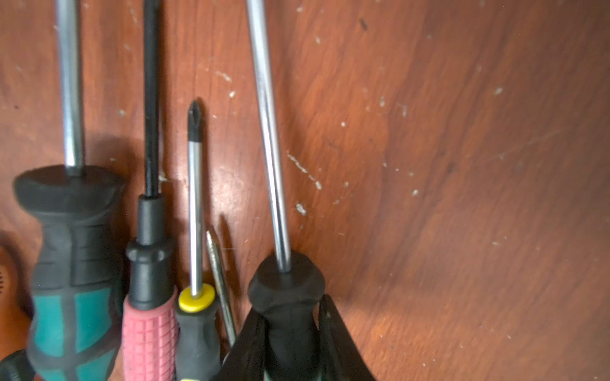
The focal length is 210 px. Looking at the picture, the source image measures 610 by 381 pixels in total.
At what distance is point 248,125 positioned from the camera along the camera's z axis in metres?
0.077

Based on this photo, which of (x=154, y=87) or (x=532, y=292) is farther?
(x=532, y=292)

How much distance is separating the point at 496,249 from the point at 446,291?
0.027m

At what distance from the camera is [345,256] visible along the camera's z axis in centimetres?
9.5

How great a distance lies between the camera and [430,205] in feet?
0.285

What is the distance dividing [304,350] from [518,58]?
0.115m

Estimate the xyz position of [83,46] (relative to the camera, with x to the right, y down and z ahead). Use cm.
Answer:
(-6.9, -4.3, 7.0)

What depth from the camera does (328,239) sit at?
92 mm

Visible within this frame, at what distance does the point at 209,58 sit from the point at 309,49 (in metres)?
0.033

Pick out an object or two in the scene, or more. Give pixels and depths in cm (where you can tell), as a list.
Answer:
- screwdriver (269, 141)
- table (462, 198): 8.6 cm

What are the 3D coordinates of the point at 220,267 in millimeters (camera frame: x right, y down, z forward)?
(-32, 33, 94)

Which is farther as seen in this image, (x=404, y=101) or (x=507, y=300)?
(x=507, y=300)

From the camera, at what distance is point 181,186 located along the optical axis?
0.280 ft

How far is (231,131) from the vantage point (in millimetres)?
78

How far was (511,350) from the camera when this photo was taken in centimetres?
11.3

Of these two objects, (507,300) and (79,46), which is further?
(507,300)

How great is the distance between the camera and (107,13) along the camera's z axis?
6.7 cm

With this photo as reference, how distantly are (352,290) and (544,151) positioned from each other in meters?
0.090
